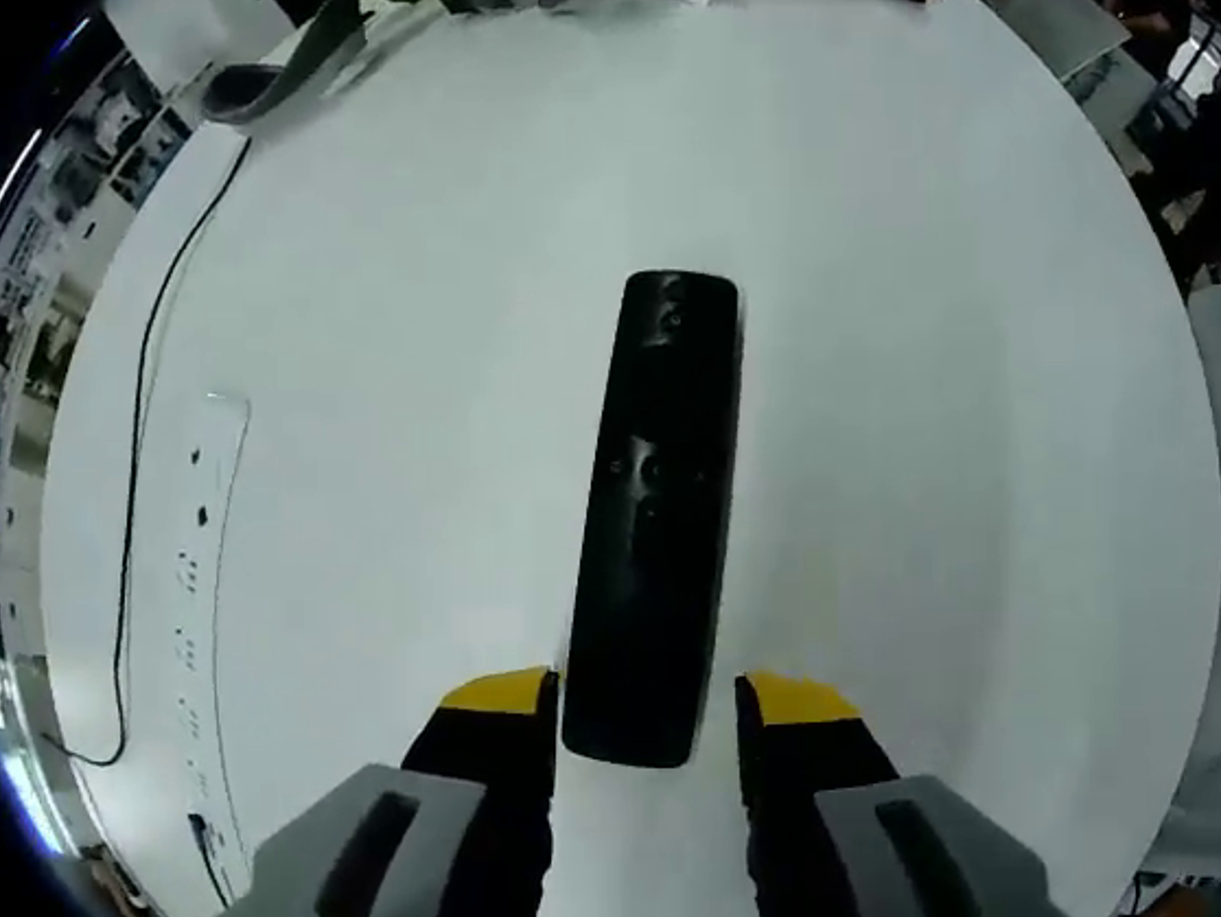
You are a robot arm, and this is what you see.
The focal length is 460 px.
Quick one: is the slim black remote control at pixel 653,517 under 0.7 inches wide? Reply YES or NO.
NO
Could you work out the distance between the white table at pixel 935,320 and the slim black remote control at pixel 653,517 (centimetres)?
13.3 centimetres
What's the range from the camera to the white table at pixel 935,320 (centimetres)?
15.3 centimetres
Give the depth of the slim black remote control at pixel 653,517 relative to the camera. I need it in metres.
0.123 metres
